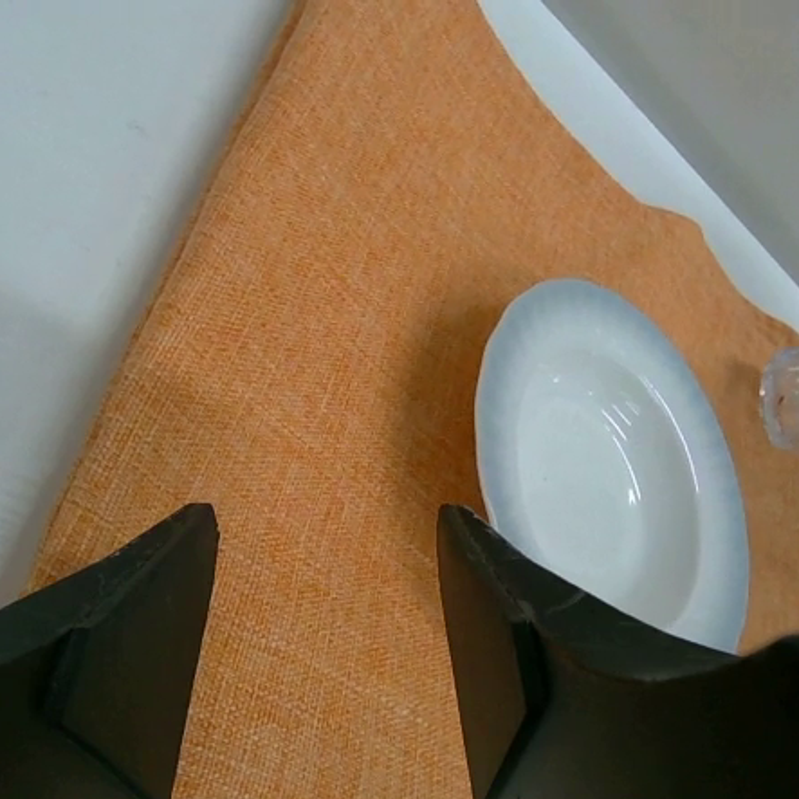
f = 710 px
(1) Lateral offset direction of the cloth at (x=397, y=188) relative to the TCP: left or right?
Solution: right
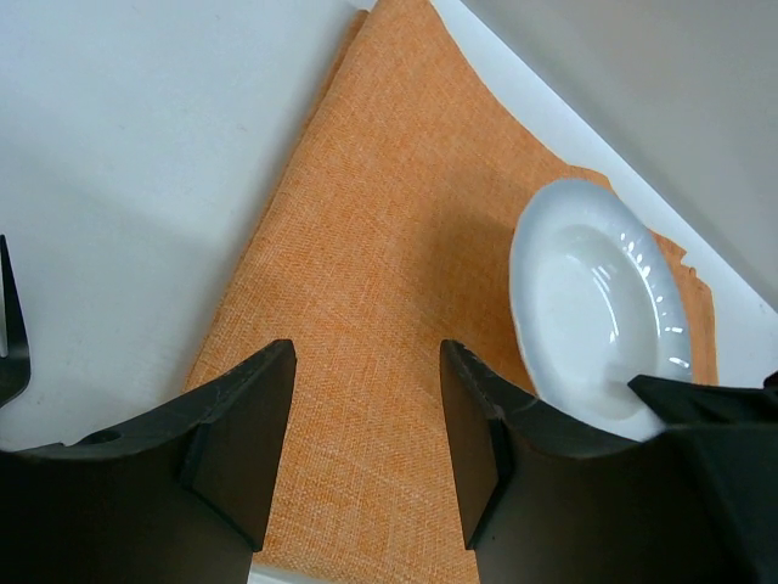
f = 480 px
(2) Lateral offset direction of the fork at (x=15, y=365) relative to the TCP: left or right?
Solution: left
